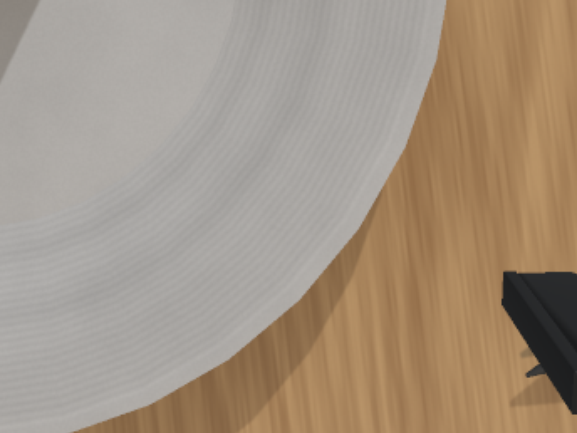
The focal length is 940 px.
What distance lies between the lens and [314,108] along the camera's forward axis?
22.0cm

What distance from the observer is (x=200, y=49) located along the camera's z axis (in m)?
0.232

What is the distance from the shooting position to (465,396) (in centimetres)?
23.1

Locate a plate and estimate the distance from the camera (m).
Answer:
(7, 126), 0.237 m

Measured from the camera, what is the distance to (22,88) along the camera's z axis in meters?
0.237
